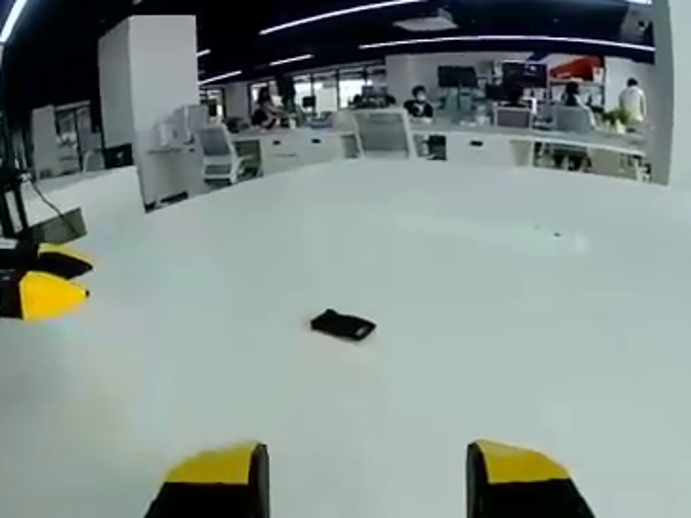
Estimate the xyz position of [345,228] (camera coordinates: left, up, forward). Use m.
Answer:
(0.000, 0.037, 0.482)

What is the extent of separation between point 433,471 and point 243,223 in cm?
46.1

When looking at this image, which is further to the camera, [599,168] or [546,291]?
[599,168]

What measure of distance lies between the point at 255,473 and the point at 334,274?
0.270 m

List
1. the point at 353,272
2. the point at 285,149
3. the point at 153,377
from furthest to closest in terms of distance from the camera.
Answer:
the point at 285,149, the point at 353,272, the point at 153,377

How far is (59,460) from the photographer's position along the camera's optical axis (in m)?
0.151

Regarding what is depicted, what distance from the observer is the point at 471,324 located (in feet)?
0.841

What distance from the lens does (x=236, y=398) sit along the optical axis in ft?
0.673

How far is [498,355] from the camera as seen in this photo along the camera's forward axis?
0.221 metres

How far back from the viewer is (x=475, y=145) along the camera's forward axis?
2262 mm

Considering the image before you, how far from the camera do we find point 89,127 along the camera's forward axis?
4525 mm

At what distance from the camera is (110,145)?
175.40 inches

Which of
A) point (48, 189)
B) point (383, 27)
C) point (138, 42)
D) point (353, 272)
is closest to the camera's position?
point (353, 272)

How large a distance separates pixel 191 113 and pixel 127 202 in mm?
2334

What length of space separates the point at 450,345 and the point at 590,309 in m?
0.120

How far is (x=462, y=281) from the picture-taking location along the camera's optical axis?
12.54 inches

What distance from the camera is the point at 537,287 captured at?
0.295 metres

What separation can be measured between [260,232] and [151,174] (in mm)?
4545

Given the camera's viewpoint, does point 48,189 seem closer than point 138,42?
Yes

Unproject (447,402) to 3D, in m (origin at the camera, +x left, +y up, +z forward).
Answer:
(-0.052, -0.074, 0.189)

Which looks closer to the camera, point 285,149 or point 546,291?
point 546,291

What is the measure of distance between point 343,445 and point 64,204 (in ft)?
6.876

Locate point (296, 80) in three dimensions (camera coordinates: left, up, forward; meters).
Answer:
(0.730, 2.576, 5.259)
